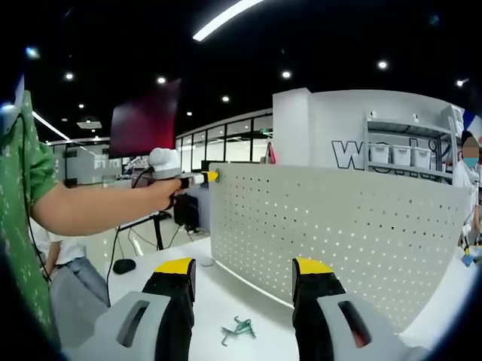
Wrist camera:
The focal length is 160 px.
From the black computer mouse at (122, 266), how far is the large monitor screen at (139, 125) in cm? ~65.0cm
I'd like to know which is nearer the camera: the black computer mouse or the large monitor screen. the black computer mouse
